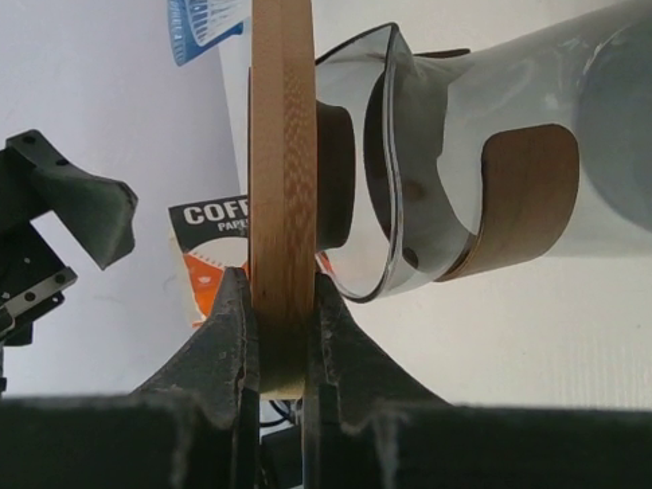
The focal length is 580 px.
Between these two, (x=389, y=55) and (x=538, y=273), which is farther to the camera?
(x=538, y=273)

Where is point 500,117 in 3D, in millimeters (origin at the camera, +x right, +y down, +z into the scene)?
(45, -33, 150)

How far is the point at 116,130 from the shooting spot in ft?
2.732

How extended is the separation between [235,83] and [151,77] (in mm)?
163

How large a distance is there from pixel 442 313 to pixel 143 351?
0.635m

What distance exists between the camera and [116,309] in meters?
0.868

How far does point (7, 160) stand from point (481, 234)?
0.301m

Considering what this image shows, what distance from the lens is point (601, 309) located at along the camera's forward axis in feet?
0.841

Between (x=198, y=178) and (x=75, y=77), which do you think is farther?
(x=198, y=178)

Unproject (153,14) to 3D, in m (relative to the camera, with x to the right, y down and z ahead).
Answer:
(-0.257, -0.343, 0.830)

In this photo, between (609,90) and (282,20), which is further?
(609,90)

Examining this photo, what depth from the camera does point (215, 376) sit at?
8.1 cm

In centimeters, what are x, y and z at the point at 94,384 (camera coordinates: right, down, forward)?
(-35.2, 21.2, 86.9)

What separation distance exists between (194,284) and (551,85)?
16.26 inches

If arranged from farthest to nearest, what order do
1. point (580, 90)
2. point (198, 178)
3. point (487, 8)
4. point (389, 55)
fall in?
point (198, 178), point (487, 8), point (580, 90), point (389, 55)

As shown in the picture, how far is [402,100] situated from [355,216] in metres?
0.032

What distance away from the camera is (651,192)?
7.80 inches

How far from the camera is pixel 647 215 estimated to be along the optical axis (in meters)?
0.203

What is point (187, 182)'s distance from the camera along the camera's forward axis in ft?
2.888

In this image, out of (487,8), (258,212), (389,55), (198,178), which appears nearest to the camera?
(258,212)

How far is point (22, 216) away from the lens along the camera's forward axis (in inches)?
13.10

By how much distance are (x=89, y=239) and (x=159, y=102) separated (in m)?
0.576

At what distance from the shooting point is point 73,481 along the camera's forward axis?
3.0 centimetres
